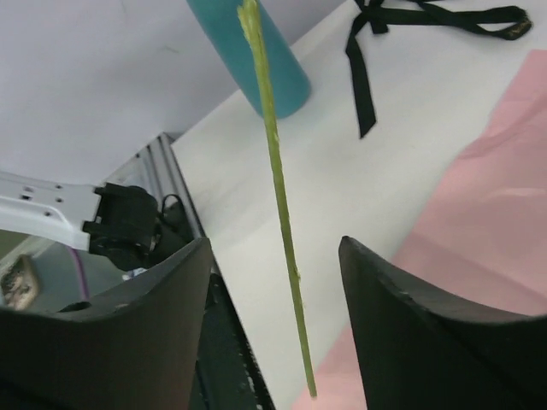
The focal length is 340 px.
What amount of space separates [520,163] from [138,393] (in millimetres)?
377

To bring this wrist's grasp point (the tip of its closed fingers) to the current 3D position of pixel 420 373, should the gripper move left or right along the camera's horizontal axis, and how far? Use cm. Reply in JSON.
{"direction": "right", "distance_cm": 3.2}

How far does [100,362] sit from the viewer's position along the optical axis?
0.200 ft

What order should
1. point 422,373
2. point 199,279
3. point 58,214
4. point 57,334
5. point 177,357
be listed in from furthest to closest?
point 58,214 > point 199,279 > point 177,357 > point 422,373 > point 57,334

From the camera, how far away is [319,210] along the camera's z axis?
42.0 cm

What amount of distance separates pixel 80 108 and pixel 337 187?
48.9 centimetres

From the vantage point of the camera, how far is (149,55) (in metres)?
0.583

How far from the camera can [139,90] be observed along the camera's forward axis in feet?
2.016

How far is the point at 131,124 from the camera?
0.653 metres

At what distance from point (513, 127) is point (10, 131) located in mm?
756

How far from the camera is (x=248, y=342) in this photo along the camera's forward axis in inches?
15.12

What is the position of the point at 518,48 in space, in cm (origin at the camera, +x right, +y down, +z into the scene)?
(28.8, -19.1, 39.5)

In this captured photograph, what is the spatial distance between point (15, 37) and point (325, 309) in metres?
0.591

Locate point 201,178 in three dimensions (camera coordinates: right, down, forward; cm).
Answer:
(-12.7, -4.8, 56.0)

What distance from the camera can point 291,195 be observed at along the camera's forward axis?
0.453m

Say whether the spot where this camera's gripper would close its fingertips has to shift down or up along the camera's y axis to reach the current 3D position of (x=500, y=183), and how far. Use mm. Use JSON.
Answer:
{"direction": "up", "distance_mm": 41}

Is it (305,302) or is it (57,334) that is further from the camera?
(305,302)

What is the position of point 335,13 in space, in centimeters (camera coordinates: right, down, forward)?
(10.6, -35.4, 60.3)

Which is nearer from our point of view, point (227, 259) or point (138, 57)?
point (227, 259)

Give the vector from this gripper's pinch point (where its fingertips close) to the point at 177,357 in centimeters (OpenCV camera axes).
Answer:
(-3.0, 3.1, -4.4)

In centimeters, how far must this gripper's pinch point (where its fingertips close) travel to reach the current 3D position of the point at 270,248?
28.1

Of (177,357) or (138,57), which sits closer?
(177,357)

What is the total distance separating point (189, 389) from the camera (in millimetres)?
122

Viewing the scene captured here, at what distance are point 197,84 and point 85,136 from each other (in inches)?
9.29

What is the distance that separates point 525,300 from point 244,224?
0.322m

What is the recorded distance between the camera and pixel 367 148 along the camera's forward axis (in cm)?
43.0

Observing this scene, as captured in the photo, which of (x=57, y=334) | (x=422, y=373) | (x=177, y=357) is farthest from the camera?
(x=177, y=357)
